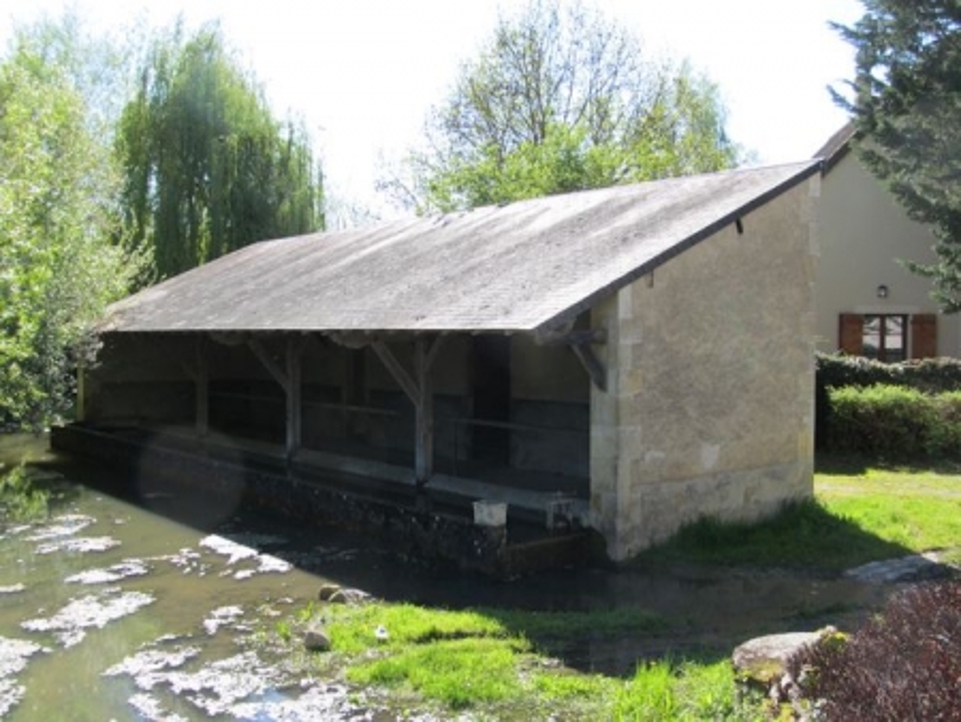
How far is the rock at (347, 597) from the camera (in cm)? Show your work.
Opposite edges: (329, 597), (371, 597)
True size ≈ 33.5 cm
Size in pixels = 371 - 329 = 42 px
Focal length ≈ 950 px
Distance = focal length × true size / size in pixels = 950 × 33.5 / 42 = 757.7 cm
